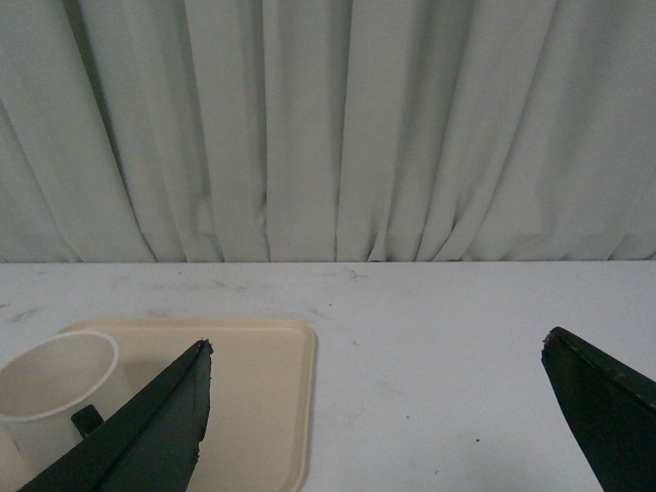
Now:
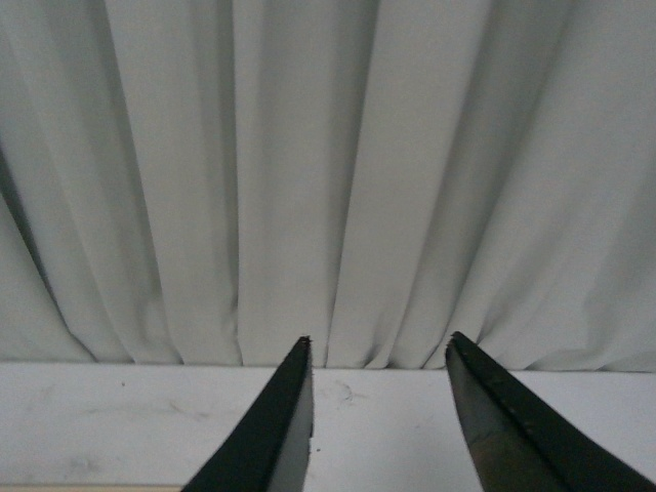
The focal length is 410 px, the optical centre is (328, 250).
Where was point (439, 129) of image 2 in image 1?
[402, 42]
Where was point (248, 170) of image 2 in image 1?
[272, 81]
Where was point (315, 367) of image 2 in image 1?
[327, 260]
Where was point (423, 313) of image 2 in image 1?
[407, 201]
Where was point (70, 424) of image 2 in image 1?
[145, 295]
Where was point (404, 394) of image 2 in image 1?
[398, 275]
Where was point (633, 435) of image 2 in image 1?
[580, 295]
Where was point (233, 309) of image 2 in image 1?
[263, 203]
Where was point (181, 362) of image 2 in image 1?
[223, 260]
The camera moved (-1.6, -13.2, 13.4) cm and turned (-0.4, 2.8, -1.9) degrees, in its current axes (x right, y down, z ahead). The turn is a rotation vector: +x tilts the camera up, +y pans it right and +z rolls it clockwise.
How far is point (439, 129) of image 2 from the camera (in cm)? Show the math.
Same point in image 1: (402, 42)
Lens distortion: small
With the camera's turn undone = (402, 42) rotated by (0.4, -2.8, 1.9) degrees = (389, 42)
Parallax in y = 42 − 129 = -87 px
Pixels from centre = 42 − 250 = -208 px
Depth = (focal length × move down − pixels from centre × move ahead) / parallax = (410 × (-13.2) − (-208) × 13.4) / (-87) = (-5412 − (-2787.2)) / (-87) = -2624.8 / (-87) = 30.2 cm
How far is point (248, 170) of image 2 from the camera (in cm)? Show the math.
Same point in image 1: (272, 81)
Lens distortion: small
With the camera's turn undone = (272, 81) rotated by (0.4, -2.8, 1.9) degrees = (257, 74)
Parallax in y = 74 − 170 = -96 px
Pixels from centre = 74 − 250 = -176 px
Depth = (focal length × move down − pixels from centre × move ahead) / parallax = (410 × (-13.2) − (-176) × 13.4) / (-96) = (-5412 − (-2358.4)) / (-96) = -3053.6 / (-96) = 31.8 cm
